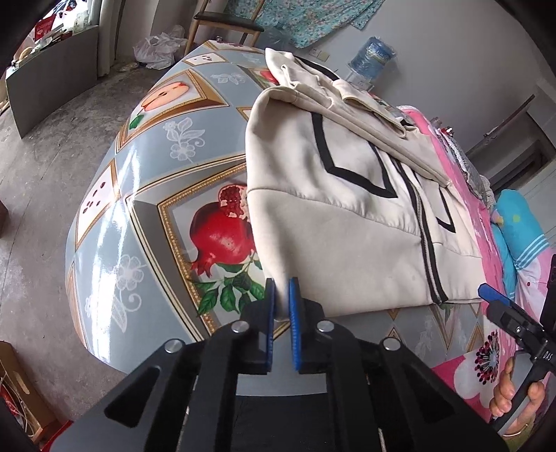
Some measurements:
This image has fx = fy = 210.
Input: In this picture, how far from the camera is the cream zip jacket at <333, 208>? Report lengths in m. Answer in JSON.
Output: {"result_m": 0.176}
Input: Estimate how far from the lens the spot at pixel <162, 224> is. Report lengths in m. Answer in JSON.
Output: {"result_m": 0.127}
Input: What is the true 3D distance from the cream zip jacket at <333, 208> to the table at <139, 208>? Report lengths in m. Answer in JSON.
Output: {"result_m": 0.152}
